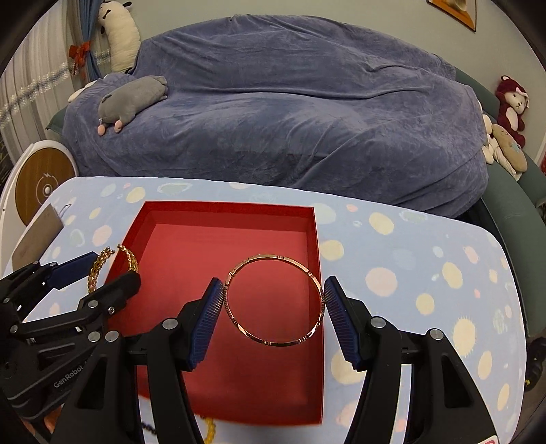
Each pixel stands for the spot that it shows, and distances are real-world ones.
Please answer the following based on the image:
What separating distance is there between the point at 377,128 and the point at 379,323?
828 mm

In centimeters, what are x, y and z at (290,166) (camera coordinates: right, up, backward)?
(6.1, 23.0, -75.0)

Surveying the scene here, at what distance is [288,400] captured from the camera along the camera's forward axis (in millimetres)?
161

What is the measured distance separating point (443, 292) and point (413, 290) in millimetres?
64

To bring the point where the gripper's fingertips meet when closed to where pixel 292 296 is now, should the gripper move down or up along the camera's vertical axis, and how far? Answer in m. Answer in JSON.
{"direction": "down", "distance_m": 0.041}

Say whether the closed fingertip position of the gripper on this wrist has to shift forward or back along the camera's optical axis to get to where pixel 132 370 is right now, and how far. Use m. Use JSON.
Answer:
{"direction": "back", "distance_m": 0.075}

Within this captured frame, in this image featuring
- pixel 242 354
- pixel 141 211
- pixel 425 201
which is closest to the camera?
pixel 242 354

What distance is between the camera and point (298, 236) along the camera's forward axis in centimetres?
29.3

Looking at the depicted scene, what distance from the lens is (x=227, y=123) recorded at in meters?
0.695

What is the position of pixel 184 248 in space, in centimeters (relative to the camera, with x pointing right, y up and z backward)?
(-12.5, -2.6, -27.6)

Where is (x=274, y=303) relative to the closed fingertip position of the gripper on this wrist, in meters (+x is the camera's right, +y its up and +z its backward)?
(0.000, -0.048, -0.104)

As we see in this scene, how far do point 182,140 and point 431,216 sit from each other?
835 mm

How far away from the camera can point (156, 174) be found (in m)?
0.814

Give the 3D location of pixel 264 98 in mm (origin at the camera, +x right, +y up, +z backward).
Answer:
(-40, 576, -801)

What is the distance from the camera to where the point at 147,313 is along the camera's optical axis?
0.213m

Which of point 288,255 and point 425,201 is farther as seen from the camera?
point 425,201

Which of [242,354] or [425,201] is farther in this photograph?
[425,201]

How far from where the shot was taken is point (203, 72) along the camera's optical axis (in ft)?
2.939

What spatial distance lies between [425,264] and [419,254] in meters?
0.019

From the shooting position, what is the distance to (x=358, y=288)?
24.7 cm

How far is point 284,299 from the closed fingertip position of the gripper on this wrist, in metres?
0.116

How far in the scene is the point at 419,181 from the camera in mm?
689

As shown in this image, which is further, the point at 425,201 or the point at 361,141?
the point at 425,201

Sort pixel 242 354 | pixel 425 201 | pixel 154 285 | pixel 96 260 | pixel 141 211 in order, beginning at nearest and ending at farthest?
pixel 96 260 → pixel 242 354 → pixel 154 285 → pixel 141 211 → pixel 425 201

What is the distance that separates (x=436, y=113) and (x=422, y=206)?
0.508 metres

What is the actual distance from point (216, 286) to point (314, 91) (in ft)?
3.486

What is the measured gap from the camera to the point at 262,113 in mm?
706
